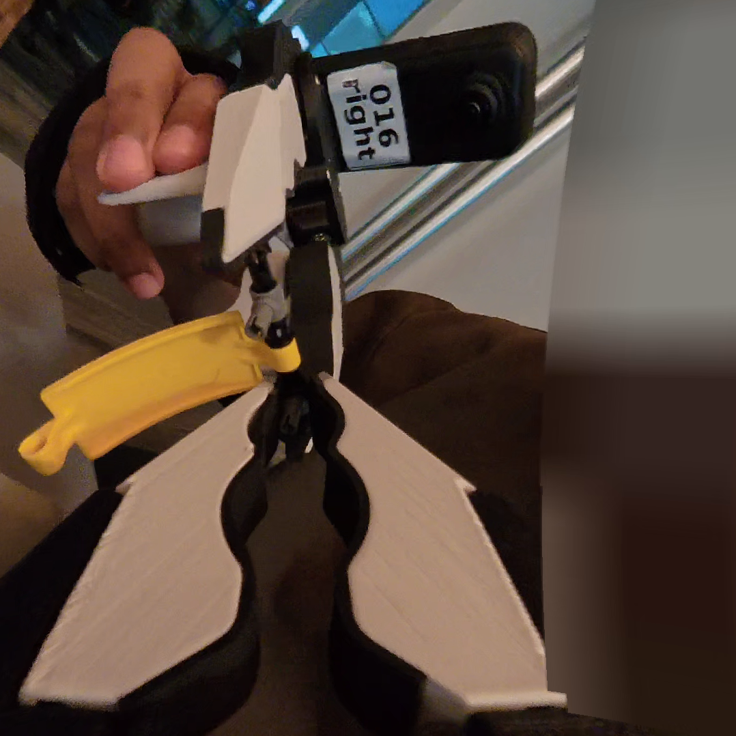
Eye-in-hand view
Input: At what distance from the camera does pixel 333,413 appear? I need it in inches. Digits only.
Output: 4.7
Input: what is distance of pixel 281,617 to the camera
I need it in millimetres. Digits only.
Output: 288
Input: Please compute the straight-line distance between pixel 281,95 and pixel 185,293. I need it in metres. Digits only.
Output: 0.114
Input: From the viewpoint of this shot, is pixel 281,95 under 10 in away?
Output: yes
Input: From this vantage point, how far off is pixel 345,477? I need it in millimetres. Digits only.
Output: 100
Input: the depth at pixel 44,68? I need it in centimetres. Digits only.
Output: 289.0
